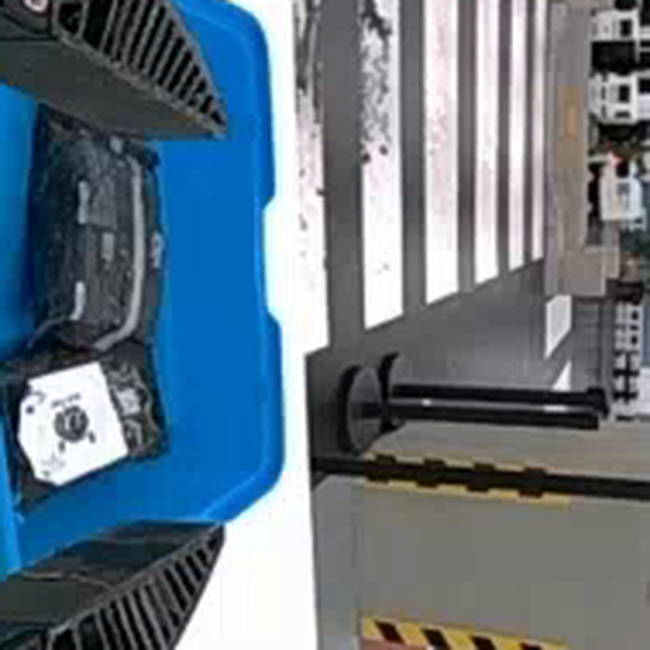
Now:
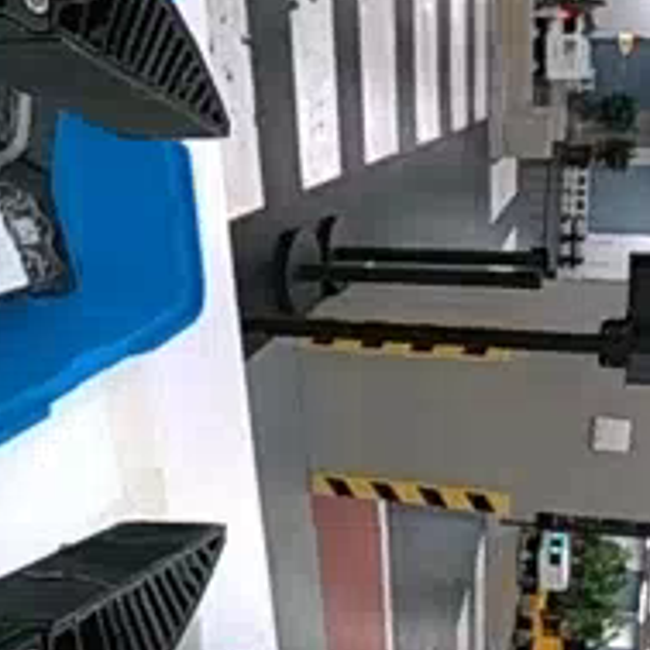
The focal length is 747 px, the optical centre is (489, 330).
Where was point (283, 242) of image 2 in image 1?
[345, 380]
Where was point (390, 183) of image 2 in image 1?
[449, 322]
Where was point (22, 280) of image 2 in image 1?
[122, 450]
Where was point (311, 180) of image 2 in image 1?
[374, 319]
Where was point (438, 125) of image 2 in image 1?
[496, 266]
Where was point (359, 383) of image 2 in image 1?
[413, 523]
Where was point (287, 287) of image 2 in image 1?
[347, 424]
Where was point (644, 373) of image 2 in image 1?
out of view
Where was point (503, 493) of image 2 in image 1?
[560, 646]
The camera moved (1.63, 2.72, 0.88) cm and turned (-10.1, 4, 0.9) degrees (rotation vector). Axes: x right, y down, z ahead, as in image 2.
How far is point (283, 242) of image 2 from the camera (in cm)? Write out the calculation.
Same point in image 1: (345, 380)
Lens distortion: small
Corrected for the turn = (345, 380) rotated by (10.1, -4, -0.9) degrees = (289, 250)
Disparity in y = 250 - 242 = 8 px, too small to triangulate
Depth ~ 260.1 cm
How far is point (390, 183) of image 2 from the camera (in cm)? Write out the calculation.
Same point in image 1: (449, 322)
Lens distortion: small
Corrected for the turn = (449, 322) rotated by (10.1, -4, -0.9) degrees = (394, 189)
Disparity in y = 189 - 183 = 6 px, too small to triangulate
Depth ~ 381.1 cm
